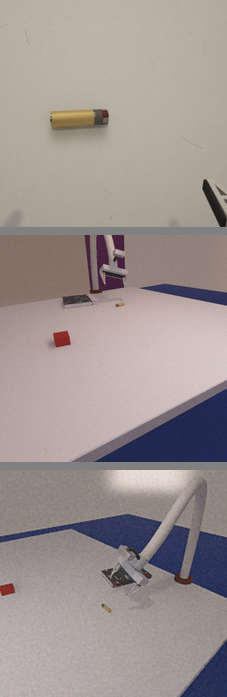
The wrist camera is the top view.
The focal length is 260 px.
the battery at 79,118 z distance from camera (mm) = 227
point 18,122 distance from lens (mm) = 226
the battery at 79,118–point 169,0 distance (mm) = 185
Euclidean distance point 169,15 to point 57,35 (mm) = 133
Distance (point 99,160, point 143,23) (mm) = 157
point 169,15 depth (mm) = 301
